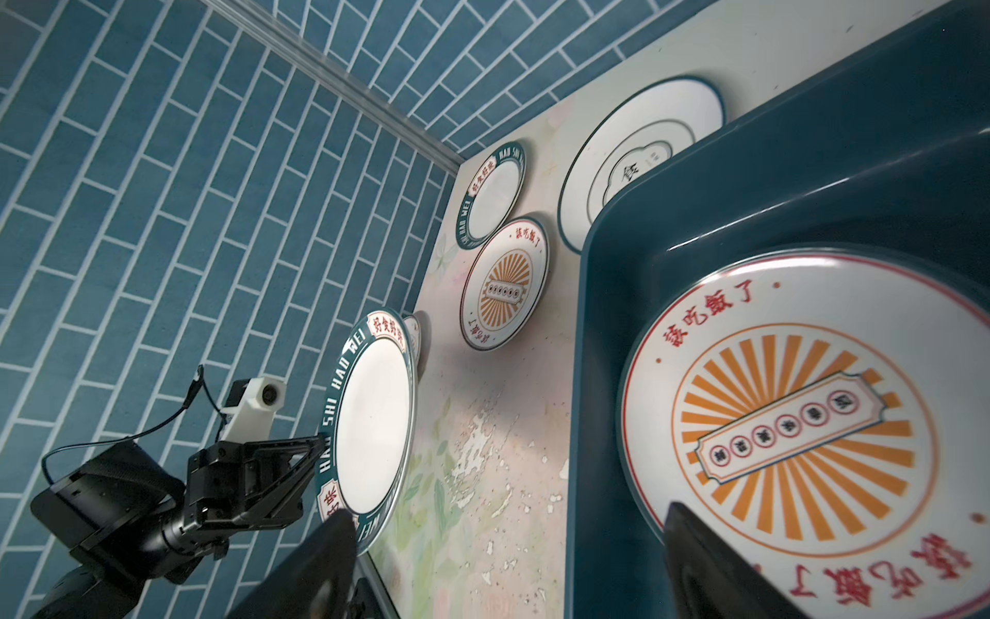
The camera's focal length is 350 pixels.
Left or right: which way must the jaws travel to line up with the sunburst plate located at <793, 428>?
Right
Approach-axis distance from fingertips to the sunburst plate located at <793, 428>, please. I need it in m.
0.075 m
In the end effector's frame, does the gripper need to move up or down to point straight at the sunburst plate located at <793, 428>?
Down
